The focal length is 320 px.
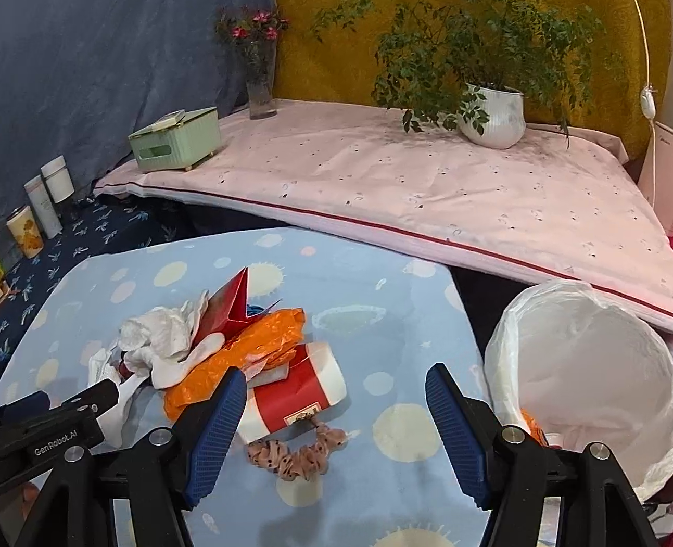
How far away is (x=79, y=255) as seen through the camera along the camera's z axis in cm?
55.4

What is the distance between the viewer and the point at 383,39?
49.5 centimetres

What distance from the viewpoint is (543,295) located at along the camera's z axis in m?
0.289

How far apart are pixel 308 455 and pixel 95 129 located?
103.5 cm

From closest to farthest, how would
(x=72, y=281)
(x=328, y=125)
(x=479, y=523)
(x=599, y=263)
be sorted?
(x=479, y=523) < (x=599, y=263) < (x=72, y=281) < (x=328, y=125)

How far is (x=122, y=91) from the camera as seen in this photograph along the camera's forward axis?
2.344 feet

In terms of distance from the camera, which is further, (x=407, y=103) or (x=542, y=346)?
(x=407, y=103)

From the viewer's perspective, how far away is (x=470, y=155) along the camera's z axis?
57.3 centimetres

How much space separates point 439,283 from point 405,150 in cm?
35.6

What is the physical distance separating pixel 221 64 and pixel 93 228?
731mm

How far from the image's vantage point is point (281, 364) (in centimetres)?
22.2

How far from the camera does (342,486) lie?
0.634ft

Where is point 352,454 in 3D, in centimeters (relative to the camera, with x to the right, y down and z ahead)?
(1.2, 13.3, 21.3)

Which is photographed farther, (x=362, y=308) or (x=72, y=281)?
(x=72, y=281)

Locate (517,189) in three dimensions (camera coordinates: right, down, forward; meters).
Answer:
(0.293, -0.140, 0.456)

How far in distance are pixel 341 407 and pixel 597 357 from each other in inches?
13.14

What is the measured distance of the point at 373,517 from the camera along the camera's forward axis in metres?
0.173

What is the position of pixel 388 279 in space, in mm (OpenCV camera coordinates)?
(58, 7, 359)

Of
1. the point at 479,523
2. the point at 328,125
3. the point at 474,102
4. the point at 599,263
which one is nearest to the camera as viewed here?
the point at 479,523

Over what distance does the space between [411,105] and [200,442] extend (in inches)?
25.93

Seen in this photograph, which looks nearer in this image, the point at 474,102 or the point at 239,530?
the point at 239,530

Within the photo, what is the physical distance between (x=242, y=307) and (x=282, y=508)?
0.509ft

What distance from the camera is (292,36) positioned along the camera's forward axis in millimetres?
885
